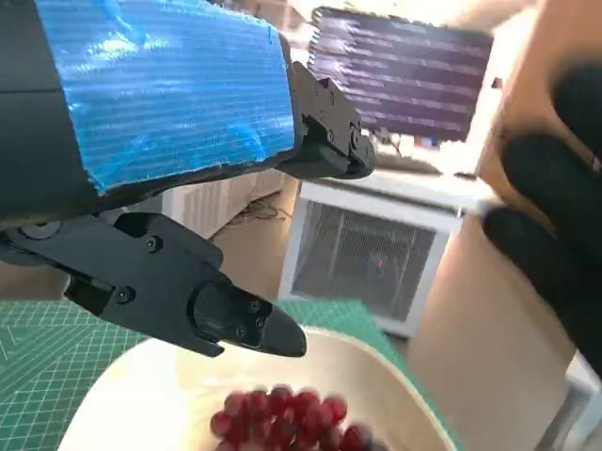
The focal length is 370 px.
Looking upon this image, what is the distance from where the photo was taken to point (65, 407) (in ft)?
0.89

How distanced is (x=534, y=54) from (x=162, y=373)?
14.976 ft

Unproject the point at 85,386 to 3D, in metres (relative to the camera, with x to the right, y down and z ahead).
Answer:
(-0.170, 0.126, 0.289)

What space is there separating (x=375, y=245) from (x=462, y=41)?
0.81 m

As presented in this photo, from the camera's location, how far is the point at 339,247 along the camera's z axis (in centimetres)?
160.4

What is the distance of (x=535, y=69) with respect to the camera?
3681mm

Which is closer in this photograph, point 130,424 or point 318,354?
point 130,424

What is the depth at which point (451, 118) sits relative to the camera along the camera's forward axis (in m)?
1.26

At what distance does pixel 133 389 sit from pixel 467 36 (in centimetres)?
132.5

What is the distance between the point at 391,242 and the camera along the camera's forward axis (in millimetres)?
1550

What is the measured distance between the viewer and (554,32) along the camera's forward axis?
351.7 centimetres

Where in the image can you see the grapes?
[283,419]

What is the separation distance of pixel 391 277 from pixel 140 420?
1.47m

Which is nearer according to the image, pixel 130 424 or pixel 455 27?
pixel 130 424

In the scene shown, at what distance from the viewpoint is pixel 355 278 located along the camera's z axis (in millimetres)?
1661

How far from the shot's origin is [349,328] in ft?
1.41

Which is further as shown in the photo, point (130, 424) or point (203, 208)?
point (203, 208)

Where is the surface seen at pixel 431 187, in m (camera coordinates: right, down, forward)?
(0.403, -0.124, 1.129)
